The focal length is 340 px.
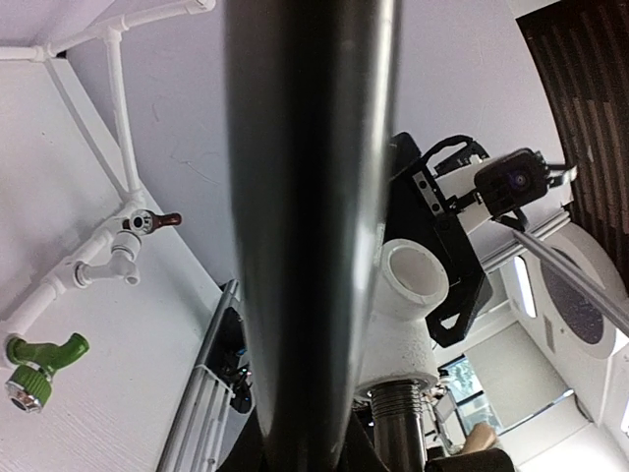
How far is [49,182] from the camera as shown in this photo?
436mm

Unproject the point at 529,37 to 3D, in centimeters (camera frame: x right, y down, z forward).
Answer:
(157.1, -135.0, 172.1)

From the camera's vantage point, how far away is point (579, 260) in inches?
84.71

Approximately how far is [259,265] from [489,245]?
91.0 cm

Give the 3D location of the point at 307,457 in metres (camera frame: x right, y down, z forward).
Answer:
(0.000, 0.043, 0.054)

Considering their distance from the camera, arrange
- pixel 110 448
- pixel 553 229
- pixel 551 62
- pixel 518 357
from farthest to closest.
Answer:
pixel 518 357
pixel 551 62
pixel 553 229
pixel 110 448

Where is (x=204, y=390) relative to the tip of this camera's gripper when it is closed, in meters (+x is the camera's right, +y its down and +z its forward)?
(-0.181, 0.237, 0.442)

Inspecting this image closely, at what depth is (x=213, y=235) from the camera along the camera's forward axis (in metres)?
0.788

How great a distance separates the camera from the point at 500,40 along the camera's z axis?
594mm

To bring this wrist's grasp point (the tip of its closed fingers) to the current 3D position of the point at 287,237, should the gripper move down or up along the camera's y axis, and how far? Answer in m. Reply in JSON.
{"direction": "up", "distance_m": 0.051}

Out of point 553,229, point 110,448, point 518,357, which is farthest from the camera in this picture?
point 518,357

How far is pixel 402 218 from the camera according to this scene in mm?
242

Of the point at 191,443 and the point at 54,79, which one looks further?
the point at 54,79

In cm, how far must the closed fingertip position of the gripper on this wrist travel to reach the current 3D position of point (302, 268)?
7.1

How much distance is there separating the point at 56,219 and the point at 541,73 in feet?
9.180

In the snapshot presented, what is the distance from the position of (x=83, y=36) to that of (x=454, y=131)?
0.809 m

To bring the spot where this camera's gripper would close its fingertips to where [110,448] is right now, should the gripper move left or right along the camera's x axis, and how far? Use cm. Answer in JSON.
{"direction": "left", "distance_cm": 24.9}

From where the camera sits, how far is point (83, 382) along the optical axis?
1.106ft

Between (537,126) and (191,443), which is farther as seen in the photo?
(537,126)

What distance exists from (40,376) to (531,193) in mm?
399

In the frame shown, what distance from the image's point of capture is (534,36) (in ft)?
5.459

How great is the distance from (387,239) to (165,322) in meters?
0.476

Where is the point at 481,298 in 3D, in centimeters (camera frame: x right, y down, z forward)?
(12.1, 4.7, 20.7)

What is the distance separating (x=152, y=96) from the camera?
0.661m

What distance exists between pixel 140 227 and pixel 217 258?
1.228 ft

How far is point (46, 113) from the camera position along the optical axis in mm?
476

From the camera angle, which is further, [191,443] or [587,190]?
[587,190]
